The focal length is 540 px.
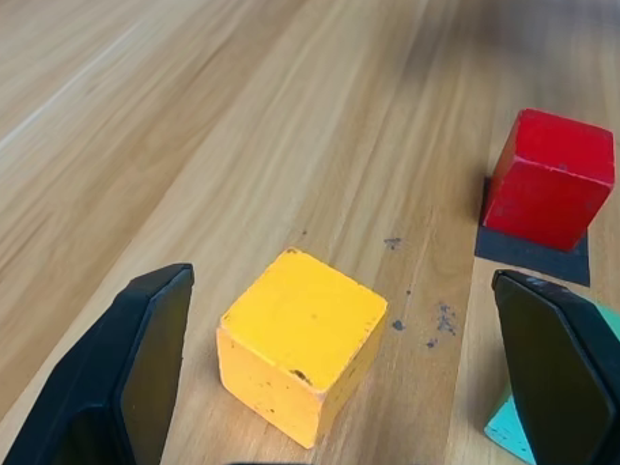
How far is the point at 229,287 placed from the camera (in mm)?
219

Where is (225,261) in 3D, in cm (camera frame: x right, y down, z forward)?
(-3.6, 1.2, 22.8)

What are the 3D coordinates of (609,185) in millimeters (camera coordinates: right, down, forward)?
(121, -19, 217)

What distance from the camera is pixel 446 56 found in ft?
1.18

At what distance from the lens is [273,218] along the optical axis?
0.25 meters

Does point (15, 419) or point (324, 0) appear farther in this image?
point (324, 0)

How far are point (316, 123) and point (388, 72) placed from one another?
72 mm

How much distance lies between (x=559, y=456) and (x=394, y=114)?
0.24 meters

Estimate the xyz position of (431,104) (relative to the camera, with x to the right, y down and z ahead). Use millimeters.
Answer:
(72, -76, 320)

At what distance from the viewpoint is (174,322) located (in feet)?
0.35

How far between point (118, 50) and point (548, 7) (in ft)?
1.04

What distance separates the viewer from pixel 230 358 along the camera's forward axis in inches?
6.53

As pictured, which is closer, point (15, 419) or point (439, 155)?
point (15, 419)

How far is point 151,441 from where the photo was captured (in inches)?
3.49

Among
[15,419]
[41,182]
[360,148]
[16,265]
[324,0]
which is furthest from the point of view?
[324,0]

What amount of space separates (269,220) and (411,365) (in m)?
0.09

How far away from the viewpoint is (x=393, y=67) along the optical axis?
34.5 cm

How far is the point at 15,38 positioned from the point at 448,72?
269mm

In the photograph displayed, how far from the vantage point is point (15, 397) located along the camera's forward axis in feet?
0.59

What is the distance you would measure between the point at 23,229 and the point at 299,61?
7.55 inches

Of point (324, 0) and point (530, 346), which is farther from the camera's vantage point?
point (324, 0)

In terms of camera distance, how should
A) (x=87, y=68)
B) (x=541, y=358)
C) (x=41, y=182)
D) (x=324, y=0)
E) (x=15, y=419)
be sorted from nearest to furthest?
(x=541, y=358) → (x=15, y=419) → (x=41, y=182) → (x=87, y=68) → (x=324, y=0)

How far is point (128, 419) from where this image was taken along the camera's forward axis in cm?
7.8
